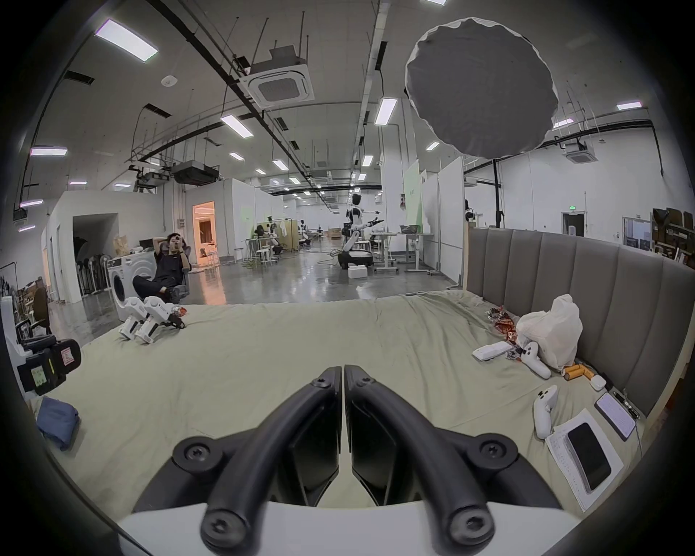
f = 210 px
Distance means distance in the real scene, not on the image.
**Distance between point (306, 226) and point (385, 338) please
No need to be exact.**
21 ft

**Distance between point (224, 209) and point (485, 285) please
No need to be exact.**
24 ft

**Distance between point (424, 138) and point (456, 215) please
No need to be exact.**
16 ft

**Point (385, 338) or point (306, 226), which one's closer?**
point (385, 338)

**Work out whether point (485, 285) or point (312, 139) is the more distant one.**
point (312, 139)

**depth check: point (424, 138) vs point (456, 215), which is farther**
point (424, 138)

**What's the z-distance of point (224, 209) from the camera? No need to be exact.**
19 ft

